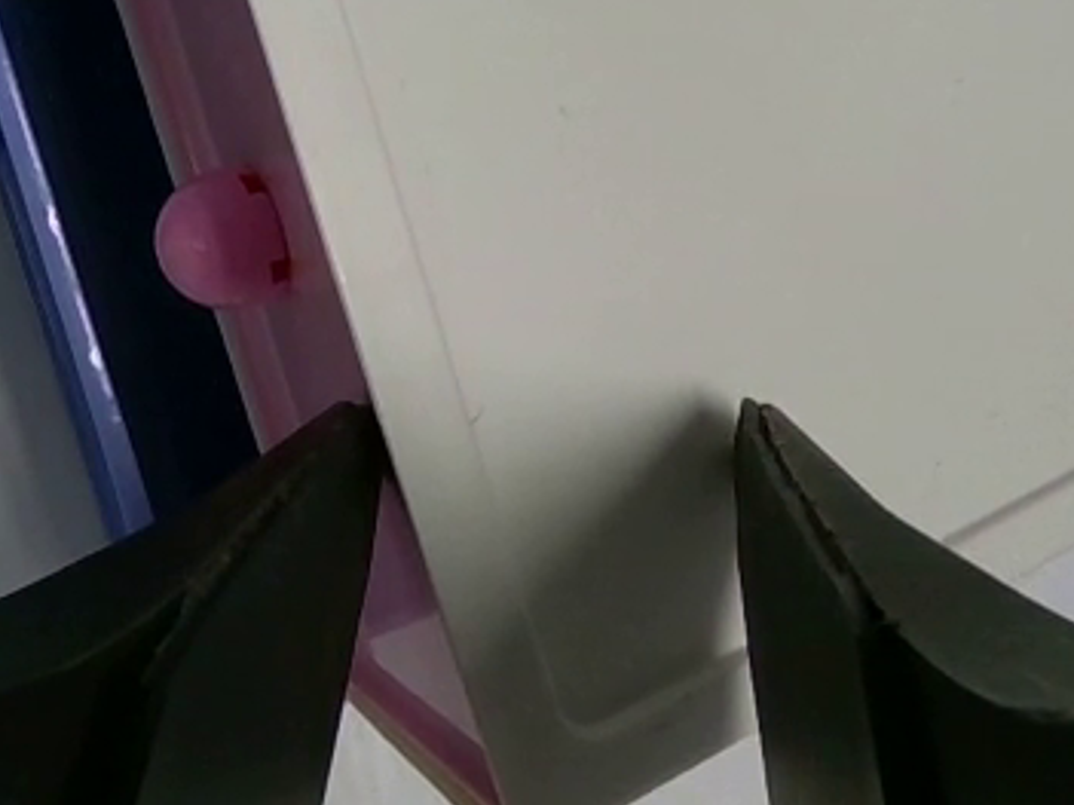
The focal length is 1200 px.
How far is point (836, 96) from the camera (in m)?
0.156
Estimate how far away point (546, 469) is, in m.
0.133
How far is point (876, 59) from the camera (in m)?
0.159
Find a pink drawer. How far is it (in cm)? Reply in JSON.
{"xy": [301, 371], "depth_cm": 16.4}
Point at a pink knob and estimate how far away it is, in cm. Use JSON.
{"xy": [218, 234], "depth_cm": 15.1}
